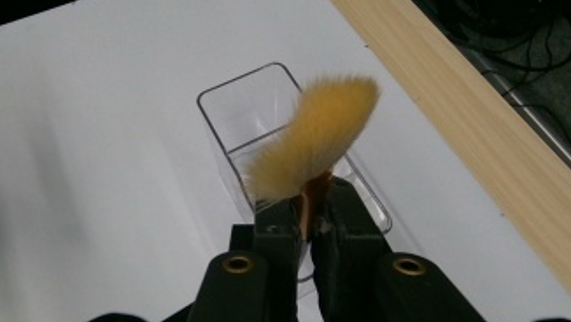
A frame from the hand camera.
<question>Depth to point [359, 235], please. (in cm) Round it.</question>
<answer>7 cm.</answer>
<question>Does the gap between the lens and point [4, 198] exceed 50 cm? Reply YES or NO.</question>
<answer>NO.</answer>
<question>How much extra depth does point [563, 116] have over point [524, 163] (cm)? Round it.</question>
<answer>96 cm.</answer>
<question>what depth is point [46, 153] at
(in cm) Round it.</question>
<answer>33 cm.</answer>
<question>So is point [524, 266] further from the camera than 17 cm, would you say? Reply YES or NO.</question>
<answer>YES.</answer>
